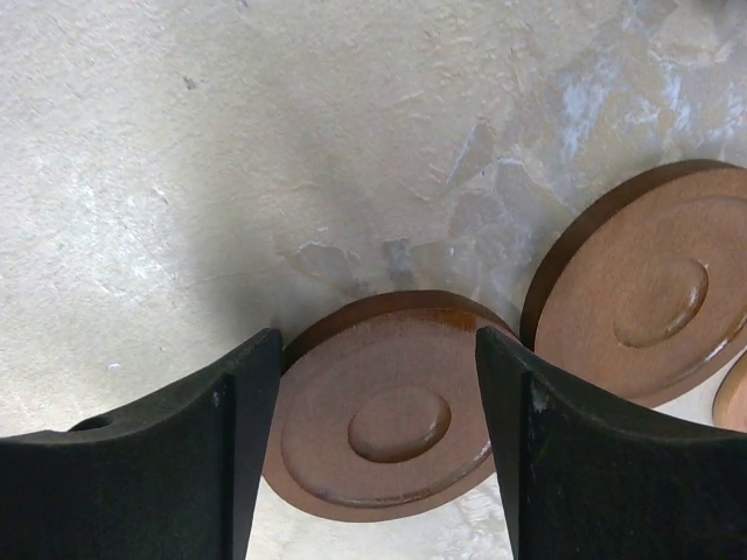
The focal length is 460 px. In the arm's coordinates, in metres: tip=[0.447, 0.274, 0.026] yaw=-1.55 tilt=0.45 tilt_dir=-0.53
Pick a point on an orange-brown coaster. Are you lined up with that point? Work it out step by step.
Orange-brown coaster: pixel (379, 438)
Spot straight below the gripper: (377, 334)
Offset right in the image ≈ 0.001 m
Offset up in the image ≈ -0.049 m
Image right, in the arm's axes = (cos(yaw), sin(yaw)) = (cos(-1.55), sin(-1.55)) = (0.021, -1.000)
Image up, in the arm's axes = (-sin(yaw), cos(yaw)) = (1.000, 0.021)
Move = offset right · image right + offset up · image up = 0.001 · (0.021, -1.000) + (-0.049) · (1.000, 0.021) = (-0.049, -0.002) m
Goal = tip + move = (0.447, 0.274) + (-0.049, -0.002) = (0.398, 0.272) m
Distance to move = √((-0.049)² + (-0.002)²) = 0.049 m
Lined up (within 0.02 m)? 0.049 ≥ 0.02, so no
